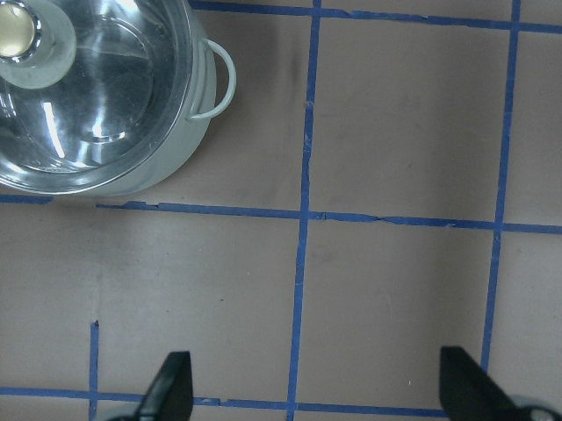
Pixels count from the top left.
Prompt: Where's the lid at (97,72) relative to the claw, left or right? Answer in JSON.
Response: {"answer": "left"}

Prompt: What's the forward offset of the lid at (97,72) from the fingertips along the tool axis? Answer in mm. Answer in JSON.
Response: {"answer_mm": 253}

Prompt: by how far is the lid at (97,72) above or below the gripper axis in the wrist cam image
Answer in mm. Answer in JSON. Use signs: + is down.
Response: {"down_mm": -165}

